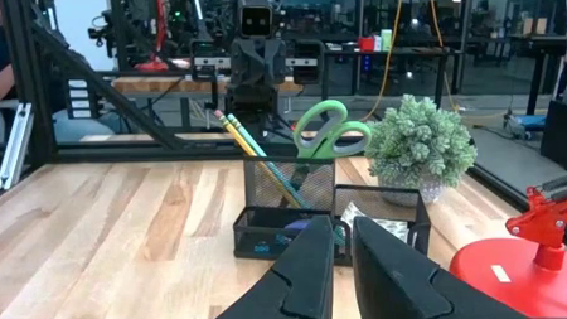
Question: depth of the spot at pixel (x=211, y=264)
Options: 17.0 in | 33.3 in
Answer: 17.0 in

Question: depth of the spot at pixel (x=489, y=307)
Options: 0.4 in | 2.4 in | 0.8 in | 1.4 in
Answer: 2.4 in

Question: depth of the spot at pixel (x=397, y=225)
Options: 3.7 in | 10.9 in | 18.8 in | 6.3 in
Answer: 18.8 in

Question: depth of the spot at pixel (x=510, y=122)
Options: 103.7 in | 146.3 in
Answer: 146.3 in

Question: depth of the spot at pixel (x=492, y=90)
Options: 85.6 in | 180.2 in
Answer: 180.2 in

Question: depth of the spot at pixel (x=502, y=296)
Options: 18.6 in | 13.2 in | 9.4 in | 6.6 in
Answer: 13.2 in

